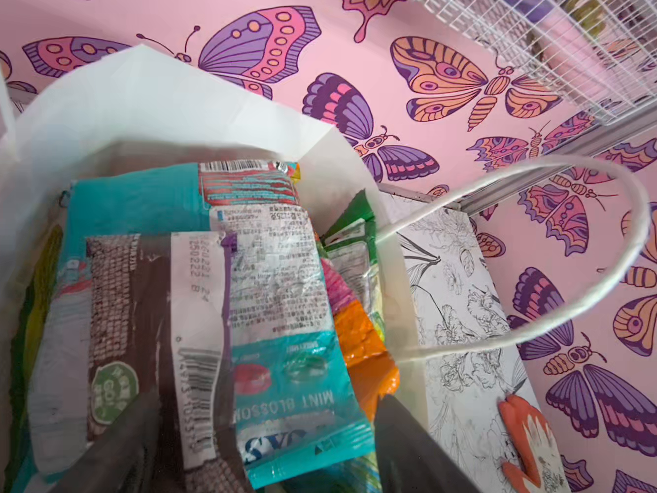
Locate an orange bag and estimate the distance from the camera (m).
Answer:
[366,349], 0.156 m

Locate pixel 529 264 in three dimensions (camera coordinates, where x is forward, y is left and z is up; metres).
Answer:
(0.817, -0.418, -0.032)

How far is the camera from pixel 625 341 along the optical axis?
701 millimetres

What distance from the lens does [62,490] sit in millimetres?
56

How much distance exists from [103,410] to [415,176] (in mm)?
714

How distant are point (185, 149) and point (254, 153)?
4.2 centimetres

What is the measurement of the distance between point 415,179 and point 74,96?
0.700 m

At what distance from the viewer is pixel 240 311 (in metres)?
0.140

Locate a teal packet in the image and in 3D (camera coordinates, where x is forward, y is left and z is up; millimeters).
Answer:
(287, 354), at (137, 18, -41)

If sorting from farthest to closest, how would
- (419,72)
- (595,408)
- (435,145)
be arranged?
(595,408), (435,145), (419,72)

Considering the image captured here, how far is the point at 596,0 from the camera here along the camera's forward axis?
0.292 meters

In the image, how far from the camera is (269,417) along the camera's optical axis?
0.125m

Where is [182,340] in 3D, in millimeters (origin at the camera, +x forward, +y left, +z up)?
(104, 48, -29)

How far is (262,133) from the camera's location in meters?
0.183

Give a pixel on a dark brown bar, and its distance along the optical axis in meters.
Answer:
(139, 325), 0.106 meters

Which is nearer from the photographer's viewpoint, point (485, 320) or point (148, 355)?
point (148, 355)

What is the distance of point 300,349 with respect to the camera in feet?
0.458

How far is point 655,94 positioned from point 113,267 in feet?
2.791

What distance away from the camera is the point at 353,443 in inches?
5.02

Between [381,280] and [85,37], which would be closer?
[381,280]
